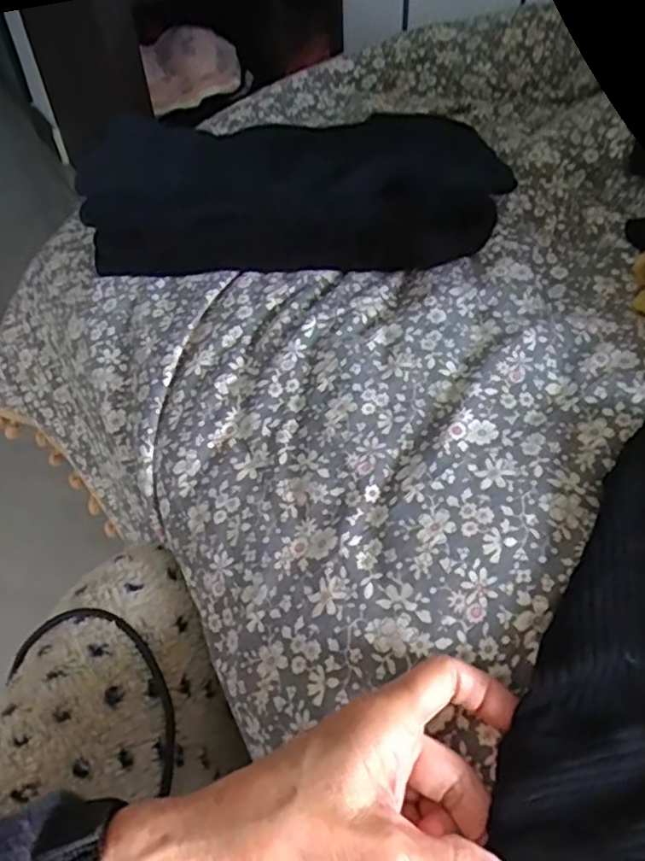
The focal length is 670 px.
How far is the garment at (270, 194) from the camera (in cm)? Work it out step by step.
Edge pixels: (75, 188), (515, 186)
Physical span ≈ 31.8 cm
Span in the image = √((515 - 75)² + (188 - 186)²) = 440 px
Depth = focal length · physical span / span in the image = 670 · 31.8 / 440 = 48.4 cm
